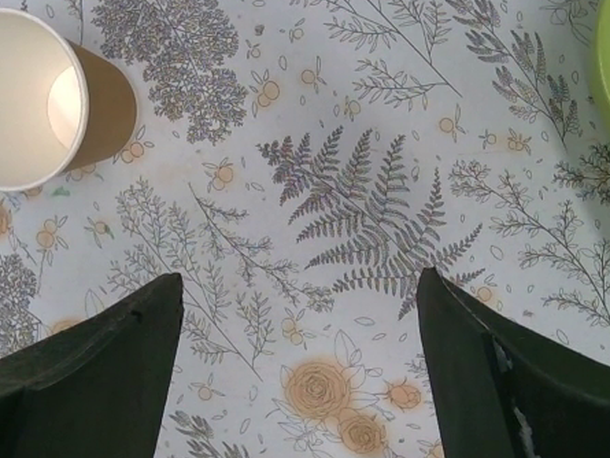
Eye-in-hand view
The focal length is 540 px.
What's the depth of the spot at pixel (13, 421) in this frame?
0.065 meters

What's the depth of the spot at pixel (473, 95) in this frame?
0.315 meters

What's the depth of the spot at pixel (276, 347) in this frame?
0.357 meters

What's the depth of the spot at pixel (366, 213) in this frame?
0.335 meters

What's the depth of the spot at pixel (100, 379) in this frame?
0.091 meters

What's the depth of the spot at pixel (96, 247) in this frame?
0.362 meters

